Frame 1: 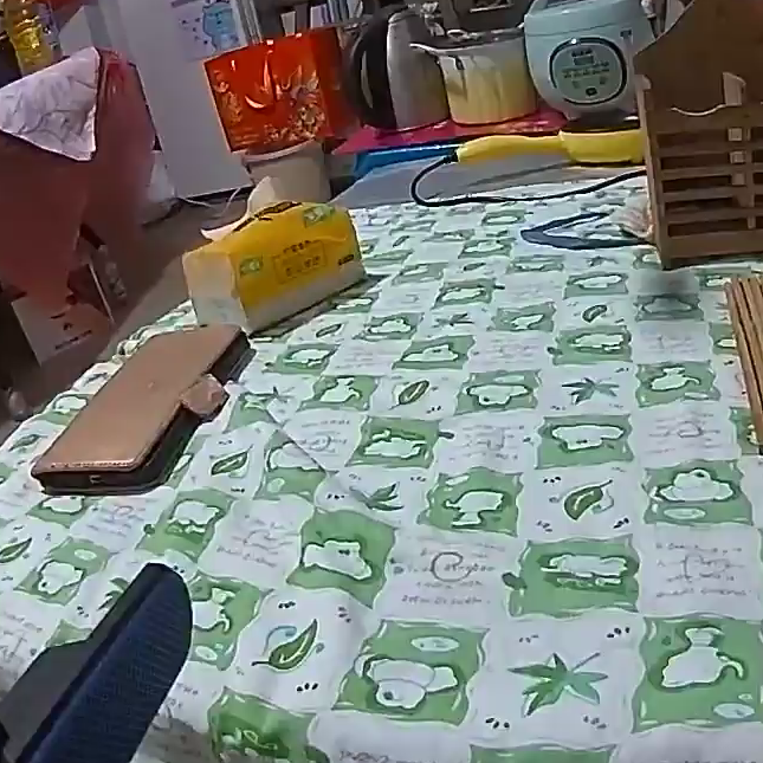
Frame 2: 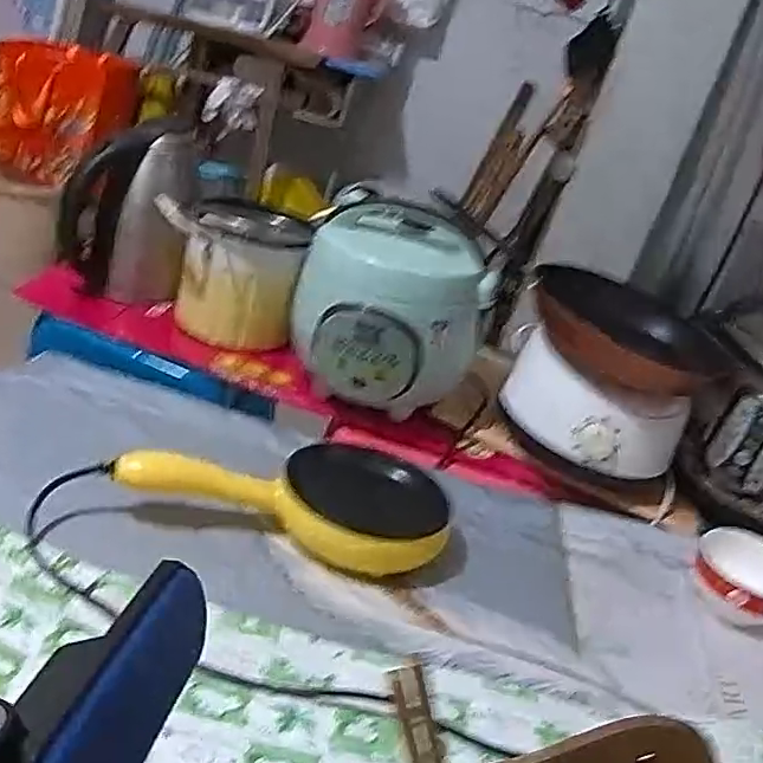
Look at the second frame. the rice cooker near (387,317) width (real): 21.3 centimetres
